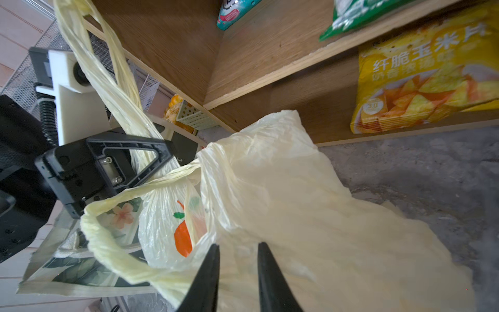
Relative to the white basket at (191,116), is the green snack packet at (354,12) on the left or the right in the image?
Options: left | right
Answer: right
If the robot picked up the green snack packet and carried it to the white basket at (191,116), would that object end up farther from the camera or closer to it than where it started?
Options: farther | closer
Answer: farther
